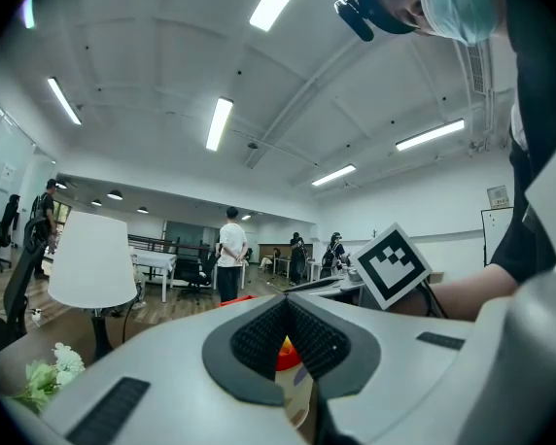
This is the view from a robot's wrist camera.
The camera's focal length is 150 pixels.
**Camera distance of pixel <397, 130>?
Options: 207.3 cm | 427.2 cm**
207.3 cm

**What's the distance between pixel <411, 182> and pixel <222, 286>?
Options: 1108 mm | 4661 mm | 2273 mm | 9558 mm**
4661 mm

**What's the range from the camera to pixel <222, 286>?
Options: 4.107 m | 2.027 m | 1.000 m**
2.027 m

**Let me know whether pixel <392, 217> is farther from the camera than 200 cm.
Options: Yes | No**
Yes

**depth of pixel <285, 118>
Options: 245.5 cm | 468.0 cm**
245.5 cm

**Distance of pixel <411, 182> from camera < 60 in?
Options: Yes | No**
No

